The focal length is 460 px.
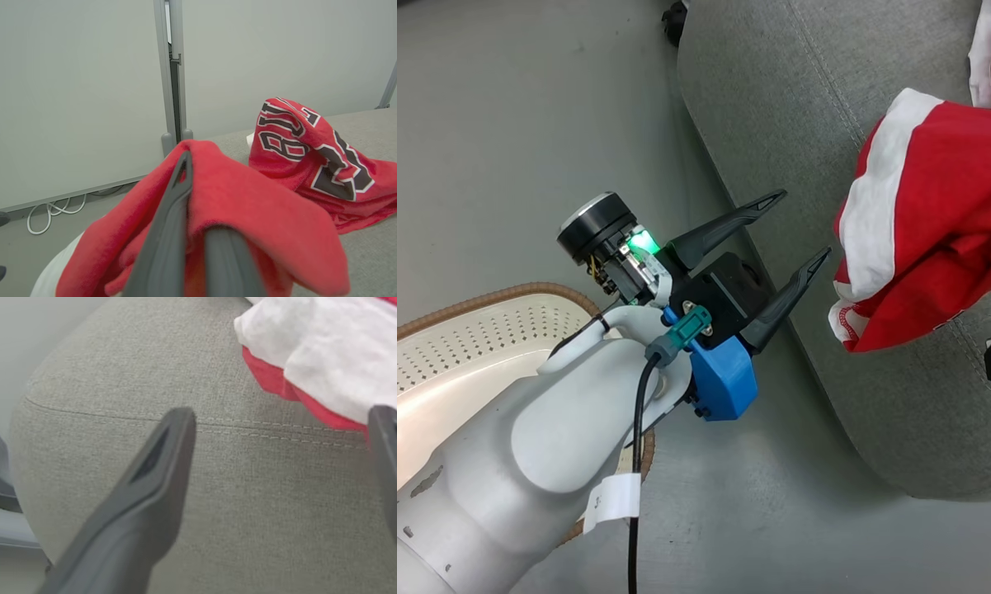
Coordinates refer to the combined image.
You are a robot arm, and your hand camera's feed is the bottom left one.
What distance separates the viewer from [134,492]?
88 mm

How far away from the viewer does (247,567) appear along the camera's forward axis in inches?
12.99

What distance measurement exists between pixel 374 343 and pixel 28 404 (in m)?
0.330

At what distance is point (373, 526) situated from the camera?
0.855ft

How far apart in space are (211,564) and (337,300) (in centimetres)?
25.1

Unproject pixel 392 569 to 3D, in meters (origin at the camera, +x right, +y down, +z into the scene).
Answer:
(0.118, 0.077, 0.269)

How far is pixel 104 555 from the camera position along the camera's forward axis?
0.078 meters

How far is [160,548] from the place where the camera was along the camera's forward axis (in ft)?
0.297

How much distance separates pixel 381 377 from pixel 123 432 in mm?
241

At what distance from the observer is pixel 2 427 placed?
72.8 centimetres

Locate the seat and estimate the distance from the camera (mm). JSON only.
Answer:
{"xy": [275, 513], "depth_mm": 290}

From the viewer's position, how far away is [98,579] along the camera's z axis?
0.074 meters

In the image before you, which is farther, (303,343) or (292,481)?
(292,481)

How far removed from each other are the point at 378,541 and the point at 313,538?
0.040 metres

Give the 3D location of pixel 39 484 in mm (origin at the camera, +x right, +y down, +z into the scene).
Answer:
(-123, 29, 398)

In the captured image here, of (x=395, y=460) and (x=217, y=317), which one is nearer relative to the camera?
(x=395, y=460)

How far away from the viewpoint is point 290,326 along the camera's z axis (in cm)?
15.6

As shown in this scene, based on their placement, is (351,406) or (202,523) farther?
(202,523)
